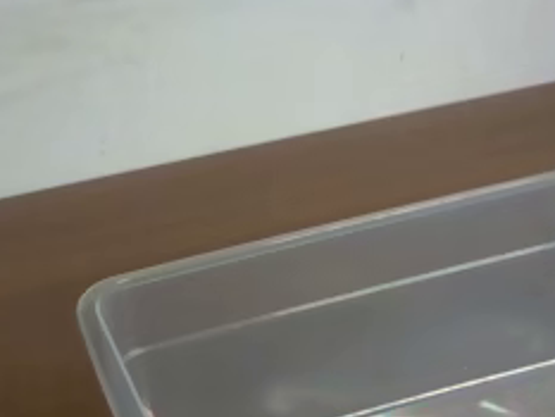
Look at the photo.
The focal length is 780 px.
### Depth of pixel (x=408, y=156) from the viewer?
Roughly 65 centimeters from the viewpoint.

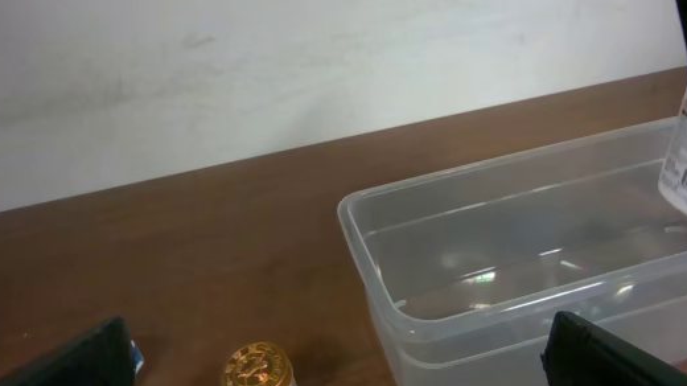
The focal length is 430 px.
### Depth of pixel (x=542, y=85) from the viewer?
Roughly 67 centimeters from the viewpoint.

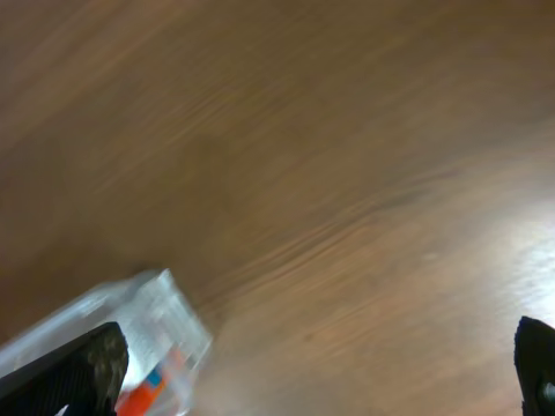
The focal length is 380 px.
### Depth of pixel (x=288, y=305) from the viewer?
Roughly 40 centimeters from the viewpoint.

